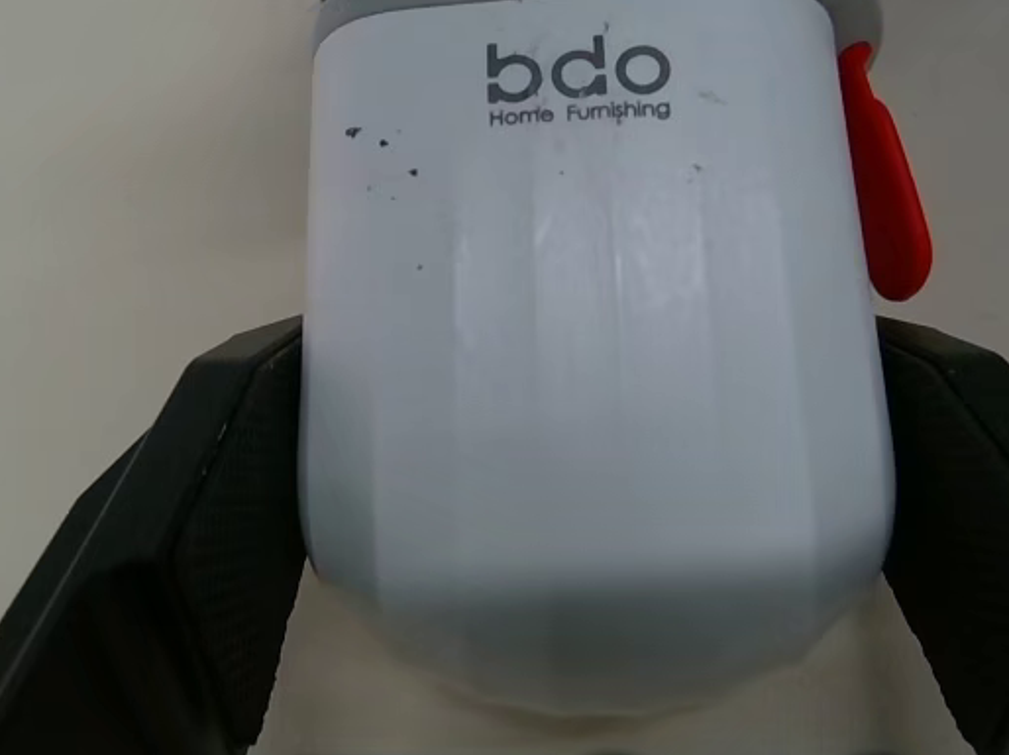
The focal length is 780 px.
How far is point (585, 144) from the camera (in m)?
0.079
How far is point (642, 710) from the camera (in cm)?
7.5
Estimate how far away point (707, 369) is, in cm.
7.1
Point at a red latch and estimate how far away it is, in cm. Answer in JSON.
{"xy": [894, 224], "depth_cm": 9.2}
